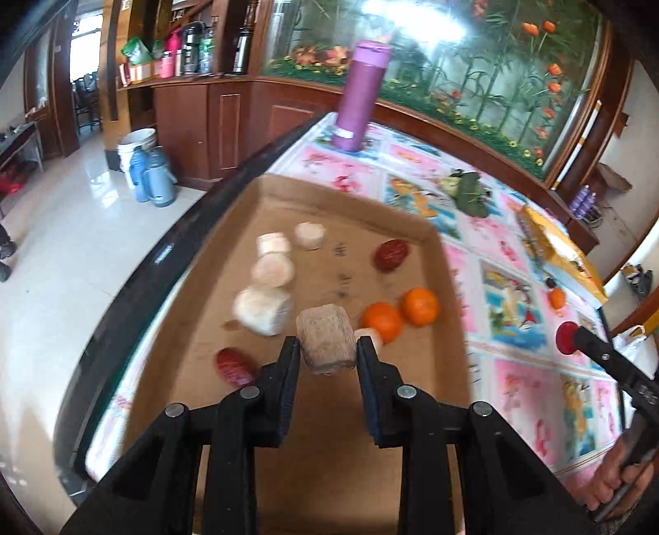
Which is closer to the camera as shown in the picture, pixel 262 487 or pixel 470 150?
pixel 262 487

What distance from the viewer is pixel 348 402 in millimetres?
159

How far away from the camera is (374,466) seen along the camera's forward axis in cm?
13.2

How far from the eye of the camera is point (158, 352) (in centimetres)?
12.4

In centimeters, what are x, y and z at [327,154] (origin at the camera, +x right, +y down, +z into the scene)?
(-0.1, -20.7, 39.4)

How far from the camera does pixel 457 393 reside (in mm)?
153

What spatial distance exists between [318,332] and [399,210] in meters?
0.19

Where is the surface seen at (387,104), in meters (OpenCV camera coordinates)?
(0.285, -0.836, 0.994)

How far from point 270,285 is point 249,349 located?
0.05m

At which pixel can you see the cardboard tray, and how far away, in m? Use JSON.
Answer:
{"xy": [332, 439], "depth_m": 0.140}

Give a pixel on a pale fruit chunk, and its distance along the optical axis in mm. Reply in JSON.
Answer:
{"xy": [326, 344], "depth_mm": 120}

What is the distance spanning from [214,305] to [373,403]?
150mm

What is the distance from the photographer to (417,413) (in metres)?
0.06

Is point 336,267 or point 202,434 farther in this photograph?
point 336,267

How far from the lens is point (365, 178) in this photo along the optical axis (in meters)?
0.36

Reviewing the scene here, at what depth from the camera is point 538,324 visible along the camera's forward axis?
0.842ft

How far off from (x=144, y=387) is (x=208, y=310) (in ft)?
0.27

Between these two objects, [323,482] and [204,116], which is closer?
[323,482]

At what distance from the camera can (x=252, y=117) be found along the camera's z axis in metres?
1.16
